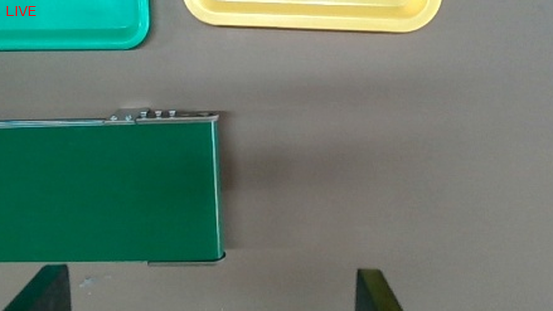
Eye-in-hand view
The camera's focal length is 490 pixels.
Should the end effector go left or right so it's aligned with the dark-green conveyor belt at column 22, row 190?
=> left
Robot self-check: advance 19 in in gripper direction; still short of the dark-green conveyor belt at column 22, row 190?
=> no
